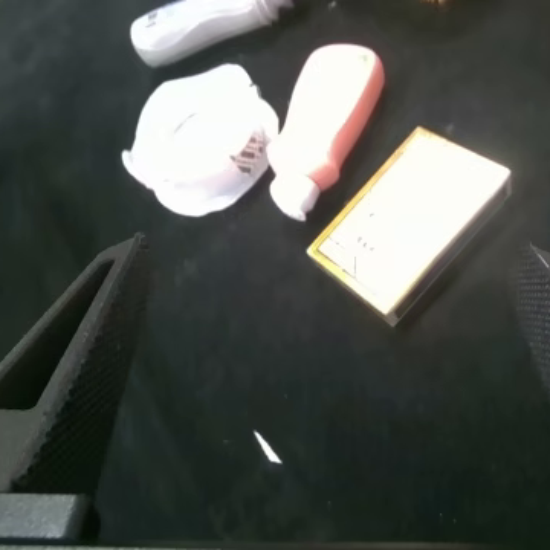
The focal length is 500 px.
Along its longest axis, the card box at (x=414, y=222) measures 95 millimetres.
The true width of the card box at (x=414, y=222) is 65 millimetres.
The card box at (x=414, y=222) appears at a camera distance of 255 millimetres.
